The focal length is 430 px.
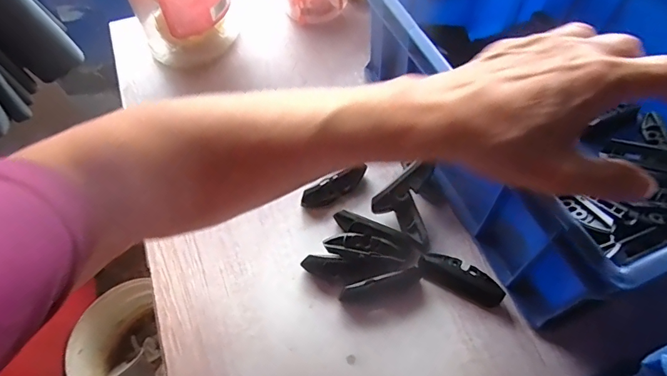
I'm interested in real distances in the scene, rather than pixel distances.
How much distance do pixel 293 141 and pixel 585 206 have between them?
0.271 m

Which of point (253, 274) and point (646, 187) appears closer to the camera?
point (646, 187)

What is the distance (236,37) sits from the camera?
533mm

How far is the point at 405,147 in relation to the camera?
0.745ft

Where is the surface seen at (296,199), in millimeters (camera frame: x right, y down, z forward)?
(-36, 11, 413)

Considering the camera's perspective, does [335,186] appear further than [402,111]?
Yes

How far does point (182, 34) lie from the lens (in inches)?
18.85

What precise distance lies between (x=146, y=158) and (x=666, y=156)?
0.453 m

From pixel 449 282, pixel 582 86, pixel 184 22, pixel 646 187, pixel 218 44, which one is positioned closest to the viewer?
pixel 582 86

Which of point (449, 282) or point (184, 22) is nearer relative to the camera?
point (449, 282)

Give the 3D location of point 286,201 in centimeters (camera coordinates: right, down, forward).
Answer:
(-4.6, 1.3, 41.5)

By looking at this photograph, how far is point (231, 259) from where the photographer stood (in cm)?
38.4

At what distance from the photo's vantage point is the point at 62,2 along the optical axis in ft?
3.244

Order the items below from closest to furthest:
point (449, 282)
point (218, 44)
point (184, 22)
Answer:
point (449, 282) → point (184, 22) → point (218, 44)

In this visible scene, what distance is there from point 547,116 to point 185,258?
0.312 metres

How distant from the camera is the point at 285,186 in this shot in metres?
0.281

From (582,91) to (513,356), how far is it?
0.725 feet

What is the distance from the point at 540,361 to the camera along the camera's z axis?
0.335m

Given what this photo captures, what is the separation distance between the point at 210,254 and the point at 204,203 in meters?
0.124

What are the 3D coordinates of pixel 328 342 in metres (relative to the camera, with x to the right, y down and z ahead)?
(-0.004, 0.125, 0.346)

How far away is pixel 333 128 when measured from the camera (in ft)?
0.756

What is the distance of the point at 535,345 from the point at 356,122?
24.5cm

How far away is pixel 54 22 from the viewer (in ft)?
2.143
